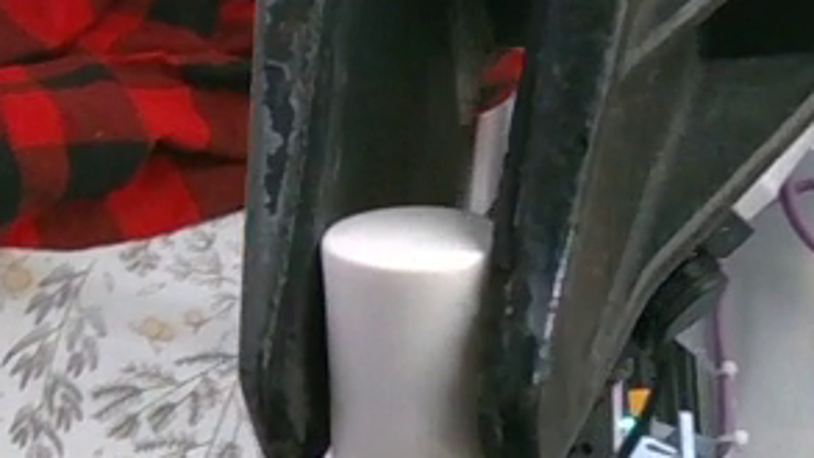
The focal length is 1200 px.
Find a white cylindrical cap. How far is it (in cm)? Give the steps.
Pixel: (404, 256)
Endpoints: (331, 399), (475, 393)
Apparent size = √((475 - 331)² + (399 - 393)²) = 144 px
Real size ≈ 1.2 cm
Distance = focal length × real size / apparent size = 1200 × 1.2 / 144 = 10.0 cm
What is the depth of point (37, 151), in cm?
48.7
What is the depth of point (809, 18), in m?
0.140
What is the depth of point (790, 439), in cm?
62.7
